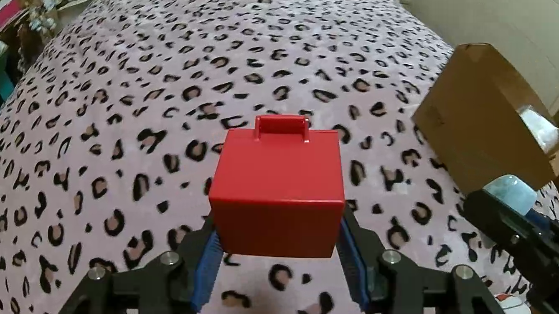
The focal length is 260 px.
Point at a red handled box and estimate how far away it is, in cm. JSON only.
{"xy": [277, 192], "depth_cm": 8.7}
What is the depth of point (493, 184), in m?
0.103
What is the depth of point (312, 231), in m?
0.091
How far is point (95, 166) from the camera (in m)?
0.299
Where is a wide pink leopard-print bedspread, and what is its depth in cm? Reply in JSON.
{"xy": [213, 37], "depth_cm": 52.6}
